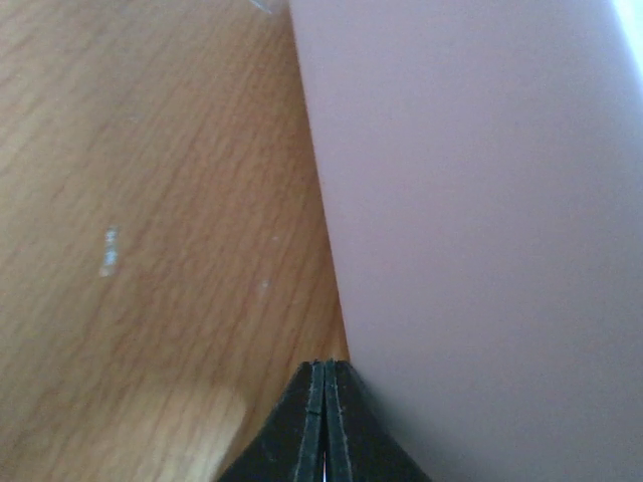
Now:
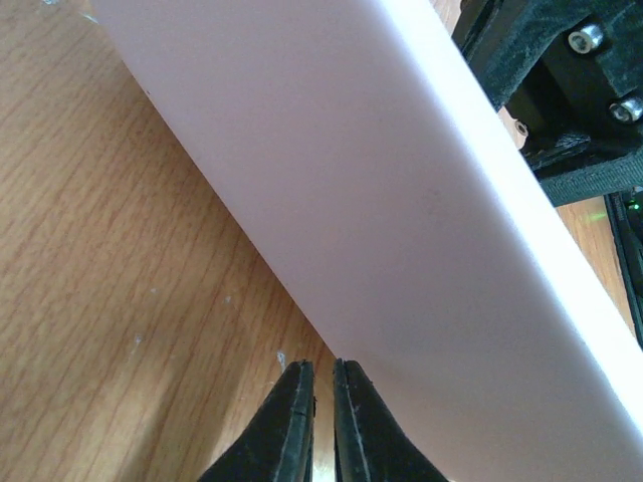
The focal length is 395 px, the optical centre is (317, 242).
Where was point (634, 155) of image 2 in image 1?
out of view
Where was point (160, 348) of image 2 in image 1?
[283, 293]
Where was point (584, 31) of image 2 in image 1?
out of view
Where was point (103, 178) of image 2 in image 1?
[228, 128]
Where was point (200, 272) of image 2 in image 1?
[313, 224]
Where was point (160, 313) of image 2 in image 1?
[282, 260]
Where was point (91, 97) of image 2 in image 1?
[214, 51]
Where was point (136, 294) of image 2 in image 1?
[261, 240]
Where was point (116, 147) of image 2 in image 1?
[236, 99]
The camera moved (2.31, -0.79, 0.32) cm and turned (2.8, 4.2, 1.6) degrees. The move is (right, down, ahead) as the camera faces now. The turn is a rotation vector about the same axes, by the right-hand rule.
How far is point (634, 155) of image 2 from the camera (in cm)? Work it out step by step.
Same point in image 1: out of view, so can't triangulate
Depth by eye ≈ 10.2 cm
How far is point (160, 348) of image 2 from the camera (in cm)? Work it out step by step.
Same point in image 1: (283, 293)
Lens distortion: small
With the camera's turn undone = (283, 293) rotated by (-2.8, -4.2, -1.6) degrees = (255, 315)
Disparity in x = 255 − 160 = 95 px
Pixels from centre = 255 − 317 = -62 px
Depth = (focal length × move right − pixels from centre × move ahead) / disparity = (395 × 2.31 − (-62) × 0.32) / 95 = (912.45 − (-19.84)) / 95 = 932.29 / 95 = 9.8 cm
